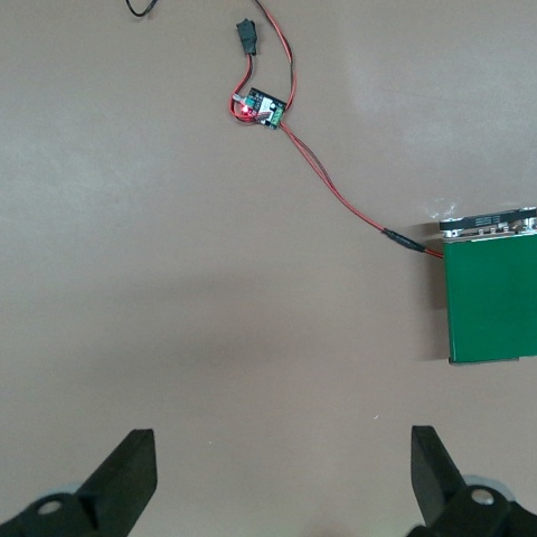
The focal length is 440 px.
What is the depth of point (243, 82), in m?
0.541
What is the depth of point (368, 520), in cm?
65.5
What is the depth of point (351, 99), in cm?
54.1
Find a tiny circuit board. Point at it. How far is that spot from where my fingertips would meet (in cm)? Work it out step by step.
Where the fingertips would meet: pixel (286, 437), depth ≈ 16.4 cm
Tiny circuit board: pixel (263, 105), depth ≈ 54.0 cm
Ahead = object depth - fingertip depth = 54.0 - 16.4 = 37.6 cm
Right of the fingertips ≈ -5.2 cm
Down from the fingertips ≈ -27.2 cm
Distance = √(ahead² + right² + down²) = √(37.6² + (-5.2)² + (-27.2)²) = 46.7 cm
